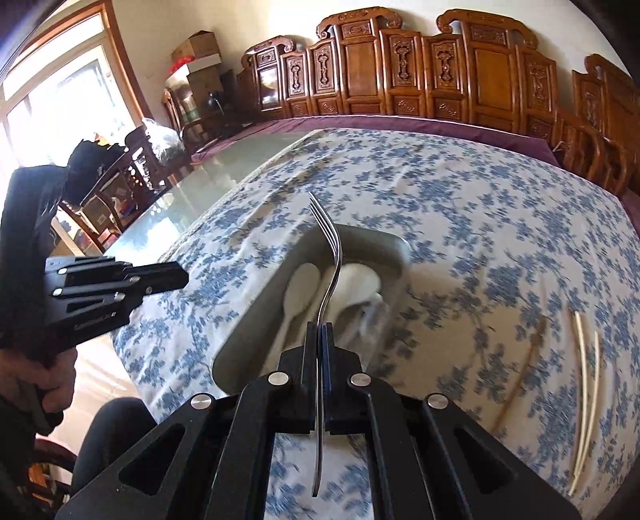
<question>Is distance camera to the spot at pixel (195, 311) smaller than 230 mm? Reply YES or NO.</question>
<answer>NO.</answer>
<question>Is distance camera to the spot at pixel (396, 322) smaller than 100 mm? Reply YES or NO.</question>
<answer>NO.</answer>
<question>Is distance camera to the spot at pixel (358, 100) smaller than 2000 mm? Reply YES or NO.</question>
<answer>YES.</answer>
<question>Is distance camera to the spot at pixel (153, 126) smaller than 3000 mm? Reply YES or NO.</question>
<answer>YES.</answer>
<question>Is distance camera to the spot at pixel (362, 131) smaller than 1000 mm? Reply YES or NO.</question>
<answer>YES.</answer>
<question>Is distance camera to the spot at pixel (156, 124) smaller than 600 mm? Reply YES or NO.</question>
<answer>NO.</answer>
